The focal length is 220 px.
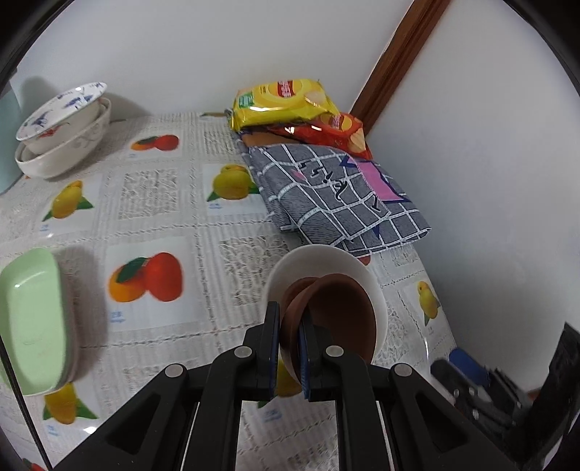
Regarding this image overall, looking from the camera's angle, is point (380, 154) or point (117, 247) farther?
point (380, 154)

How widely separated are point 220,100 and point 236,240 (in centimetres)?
34.5

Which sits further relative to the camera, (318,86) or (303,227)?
(318,86)

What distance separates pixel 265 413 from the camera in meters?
0.164

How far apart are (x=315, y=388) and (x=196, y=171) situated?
30.0 cm

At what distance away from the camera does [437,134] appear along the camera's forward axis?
0.359 metres

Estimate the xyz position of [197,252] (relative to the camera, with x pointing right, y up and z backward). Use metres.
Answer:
(-0.095, 0.000, -0.224)

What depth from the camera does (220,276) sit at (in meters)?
0.220

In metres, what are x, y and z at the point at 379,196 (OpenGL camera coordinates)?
(0.153, 0.091, -0.337)

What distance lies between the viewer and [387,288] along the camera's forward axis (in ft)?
0.939

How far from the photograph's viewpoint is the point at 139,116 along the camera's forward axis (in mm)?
318

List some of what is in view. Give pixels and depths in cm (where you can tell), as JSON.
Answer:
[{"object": "green plate", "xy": [33, 319]}, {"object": "folded checked cloth", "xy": [337, 196], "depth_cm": 30.7}, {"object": "brown bowl", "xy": [337, 319], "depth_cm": 13.1}]

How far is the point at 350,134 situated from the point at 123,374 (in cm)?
48.0

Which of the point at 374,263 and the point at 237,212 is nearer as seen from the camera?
the point at 237,212

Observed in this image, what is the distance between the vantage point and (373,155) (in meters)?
0.547

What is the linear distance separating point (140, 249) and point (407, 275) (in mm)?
363

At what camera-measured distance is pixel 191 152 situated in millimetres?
300

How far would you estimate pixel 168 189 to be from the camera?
0.250m
